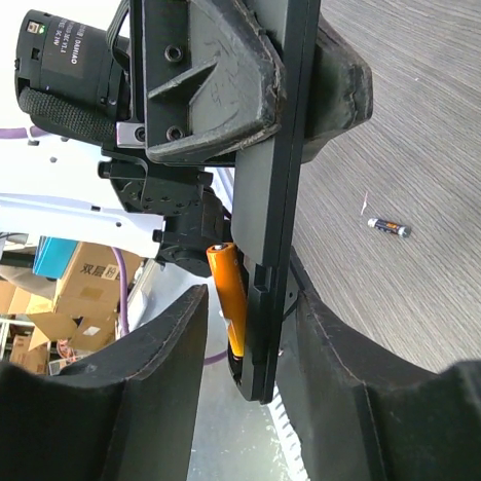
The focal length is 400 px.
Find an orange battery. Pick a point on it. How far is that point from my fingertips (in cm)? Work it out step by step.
Where the fingertips would meet: pixel (250, 295), depth: about 14.9 cm
Orange battery: pixel (228, 293), depth: about 14.0 cm
Ahead = object depth - fingertip depth = 14.0 - 14.9 = -0.9 cm
Right of the fingertips: about -0.8 cm
Down from the fingertips: about -0.2 cm
Distance = sqrt(ahead^2 + right^2 + down^2) = sqrt((-0.9)^2 + (-0.8)^2 + (-0.2)^2) = 1.2 cm
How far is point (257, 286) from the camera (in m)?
0.12
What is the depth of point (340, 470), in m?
0.07
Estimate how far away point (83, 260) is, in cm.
86.8
